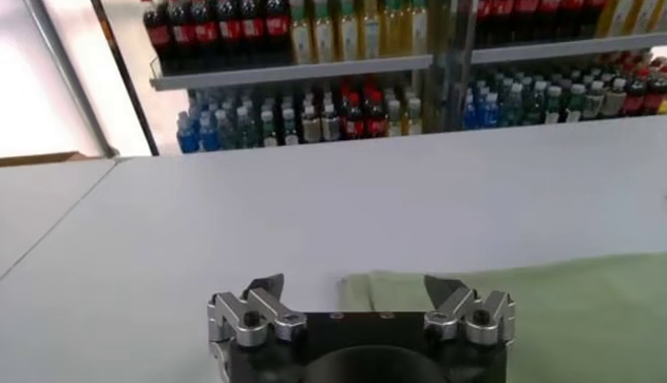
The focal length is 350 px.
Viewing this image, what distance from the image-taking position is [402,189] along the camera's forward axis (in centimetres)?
37.4

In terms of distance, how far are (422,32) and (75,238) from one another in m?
1.041

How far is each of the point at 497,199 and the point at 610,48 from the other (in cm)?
113.3

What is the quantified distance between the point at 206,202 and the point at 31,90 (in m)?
1.958

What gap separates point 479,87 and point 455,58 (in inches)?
12.07

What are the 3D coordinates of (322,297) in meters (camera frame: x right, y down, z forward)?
(-0.009, 0.081, 0.267)

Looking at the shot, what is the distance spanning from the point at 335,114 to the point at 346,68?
16.2 cm

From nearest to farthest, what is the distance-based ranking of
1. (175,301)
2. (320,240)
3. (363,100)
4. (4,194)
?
(175,301)
(320,240)
(4,194)
(363,100)

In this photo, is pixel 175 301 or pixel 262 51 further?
pixel 262 51

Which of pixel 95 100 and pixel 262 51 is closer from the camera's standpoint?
pixel 262 51

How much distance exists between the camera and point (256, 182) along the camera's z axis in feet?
1.334

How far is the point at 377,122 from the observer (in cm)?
119.8

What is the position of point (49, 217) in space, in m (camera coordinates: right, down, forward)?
(-0.312, 0.029, 0.378)

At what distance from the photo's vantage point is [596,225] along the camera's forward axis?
0.309 meters

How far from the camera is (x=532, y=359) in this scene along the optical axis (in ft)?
0.683

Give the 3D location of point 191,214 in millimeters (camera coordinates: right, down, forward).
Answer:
(-149, 24, 365)

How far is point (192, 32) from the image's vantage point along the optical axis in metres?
1.034

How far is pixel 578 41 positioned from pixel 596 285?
44.96 inches

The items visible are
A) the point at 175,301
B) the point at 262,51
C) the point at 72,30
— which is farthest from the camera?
the point at 72,30

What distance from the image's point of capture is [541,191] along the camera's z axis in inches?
13.97

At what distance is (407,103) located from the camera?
1196 mm

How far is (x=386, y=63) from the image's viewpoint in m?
1.087
